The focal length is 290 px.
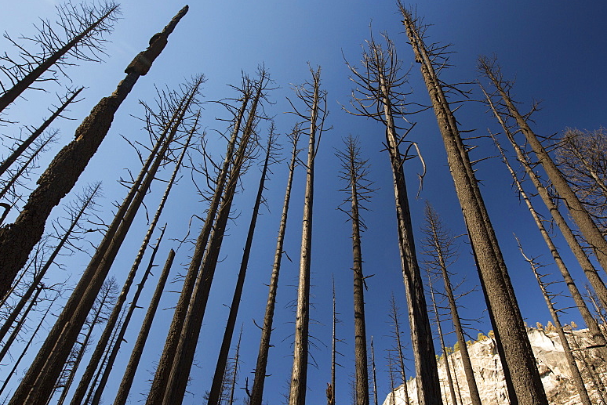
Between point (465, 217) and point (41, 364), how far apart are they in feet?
39.9

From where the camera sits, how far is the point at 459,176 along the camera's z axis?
563cm

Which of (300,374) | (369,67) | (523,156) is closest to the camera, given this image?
(300,374)

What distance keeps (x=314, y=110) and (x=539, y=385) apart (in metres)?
10.2

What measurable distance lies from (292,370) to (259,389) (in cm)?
321

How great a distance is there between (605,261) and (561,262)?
476cm

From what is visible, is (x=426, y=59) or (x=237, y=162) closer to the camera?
(x=426, y=59)

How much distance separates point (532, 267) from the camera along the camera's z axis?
12168mm

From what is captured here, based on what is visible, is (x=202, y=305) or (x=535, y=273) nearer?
(x=202, y=305)

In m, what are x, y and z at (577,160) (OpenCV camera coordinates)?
(10.27, -1.53, 10.70)

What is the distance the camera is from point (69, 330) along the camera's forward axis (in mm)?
7277

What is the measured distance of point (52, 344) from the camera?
8411 millimetres

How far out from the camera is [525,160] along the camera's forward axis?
1166cm

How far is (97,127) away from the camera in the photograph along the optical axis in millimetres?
5979

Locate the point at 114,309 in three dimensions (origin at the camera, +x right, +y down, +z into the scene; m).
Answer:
(-7.54, 4.34, 11.43)

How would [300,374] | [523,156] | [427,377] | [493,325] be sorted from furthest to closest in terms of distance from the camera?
1. [523,156]
2. [300,374]
3. [493,325]
4. [427,377]

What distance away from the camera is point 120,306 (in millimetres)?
11298

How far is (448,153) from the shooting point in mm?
6065

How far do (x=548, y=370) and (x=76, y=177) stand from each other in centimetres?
3805

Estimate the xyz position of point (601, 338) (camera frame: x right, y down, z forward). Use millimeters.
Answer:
(10213, 4670, 9516)

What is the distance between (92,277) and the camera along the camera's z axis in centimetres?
853

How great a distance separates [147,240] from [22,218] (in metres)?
8.61

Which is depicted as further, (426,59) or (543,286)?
(543,286)
